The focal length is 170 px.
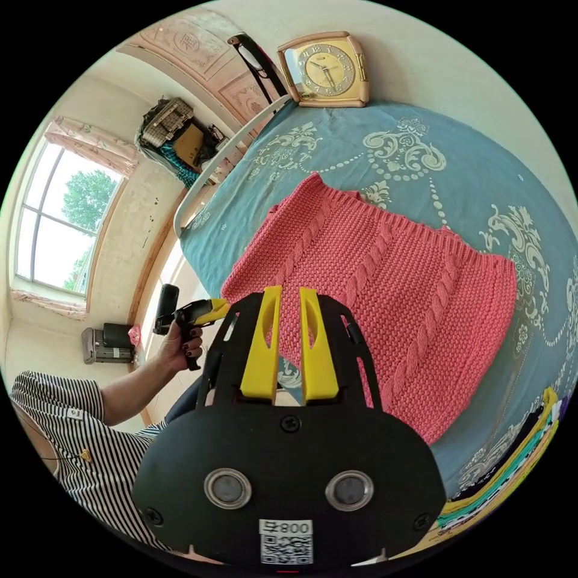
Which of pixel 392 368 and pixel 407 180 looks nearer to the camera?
pixel 392 368

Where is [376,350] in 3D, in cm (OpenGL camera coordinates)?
(10.8, -7.2, -18.8)

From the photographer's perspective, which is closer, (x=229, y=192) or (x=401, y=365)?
(x=401, y=365)

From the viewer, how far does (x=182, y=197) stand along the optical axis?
1.809m

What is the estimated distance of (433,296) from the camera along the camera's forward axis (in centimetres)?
18.1

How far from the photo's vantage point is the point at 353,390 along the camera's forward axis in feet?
0.193

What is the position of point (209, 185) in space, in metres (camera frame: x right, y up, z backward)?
(-0.924, 1.221, -1.560)

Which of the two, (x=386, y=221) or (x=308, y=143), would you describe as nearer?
(x=386, y=221)

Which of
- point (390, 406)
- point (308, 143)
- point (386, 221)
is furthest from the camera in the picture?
point (308, 143)

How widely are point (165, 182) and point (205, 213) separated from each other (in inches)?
78.24

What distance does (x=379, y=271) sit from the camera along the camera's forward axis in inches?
8.65

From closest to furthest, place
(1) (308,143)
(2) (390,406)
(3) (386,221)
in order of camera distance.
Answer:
(2) (390,406) → (3) (386,221) → (1) (308,143)

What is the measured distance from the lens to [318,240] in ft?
0.919

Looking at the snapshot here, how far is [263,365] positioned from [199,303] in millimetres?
258

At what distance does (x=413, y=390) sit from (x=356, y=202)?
313mm

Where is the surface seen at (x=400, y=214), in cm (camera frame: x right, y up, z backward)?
(19.8, 14.3, -24.7)

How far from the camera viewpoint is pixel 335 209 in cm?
28.7

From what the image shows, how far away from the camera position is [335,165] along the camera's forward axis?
32.5 centimetres

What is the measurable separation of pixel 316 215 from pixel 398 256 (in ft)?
0.537

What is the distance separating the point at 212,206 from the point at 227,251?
240 mm

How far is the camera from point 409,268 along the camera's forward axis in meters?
0.206

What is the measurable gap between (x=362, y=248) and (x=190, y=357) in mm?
366

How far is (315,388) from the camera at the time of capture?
0.061 metres
